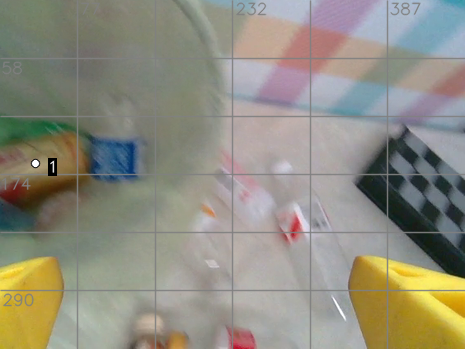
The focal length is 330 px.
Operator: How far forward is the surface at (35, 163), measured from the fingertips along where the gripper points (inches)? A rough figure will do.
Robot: The fingertips would draw even with the surface at (35, 163) after a forward move of 8 inches.
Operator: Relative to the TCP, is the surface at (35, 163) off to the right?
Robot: no
